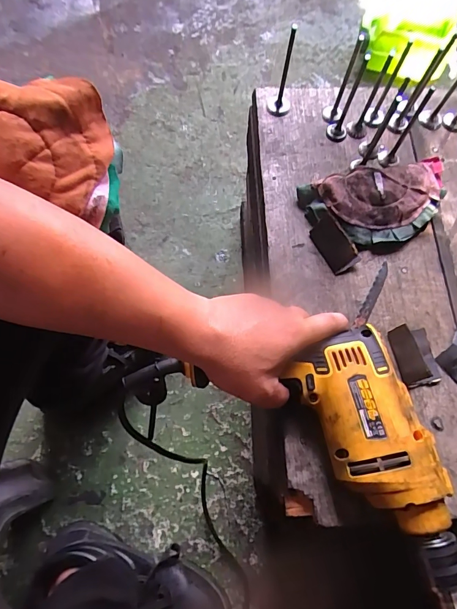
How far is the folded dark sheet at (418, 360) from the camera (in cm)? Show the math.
Endpoints: (403, 324), (425, 386)
Real span ≈ 6.7 cm
Span in pixels = √((425 − 403)² + (386 − 324)²) = 66 px
Focal length ≈ 390 px
Depth = focal length × real span / span in pixels = 390 × 6.7 / 66 = 39.6 cm
